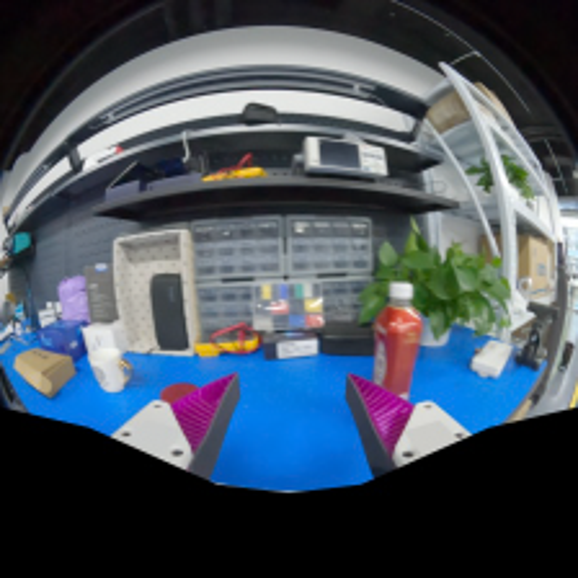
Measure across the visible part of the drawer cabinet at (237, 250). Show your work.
Actual span ≈ 18.4 cm
Endpoints: (237, 218), (237, 279)
Span in the image = 279 − 218 = 61 px
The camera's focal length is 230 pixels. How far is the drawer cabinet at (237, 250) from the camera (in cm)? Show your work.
Distance = focal length × actual span / span in the image = 230 × 18.4 / 61 = 69.4 cm
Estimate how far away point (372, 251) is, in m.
0.865
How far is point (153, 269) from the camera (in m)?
0.602
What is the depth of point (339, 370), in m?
0.489
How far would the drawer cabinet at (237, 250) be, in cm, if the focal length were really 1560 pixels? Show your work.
Distance = focal length × actual span / span in the image = 1560 × 18.4 / 61 = 470.6 cm
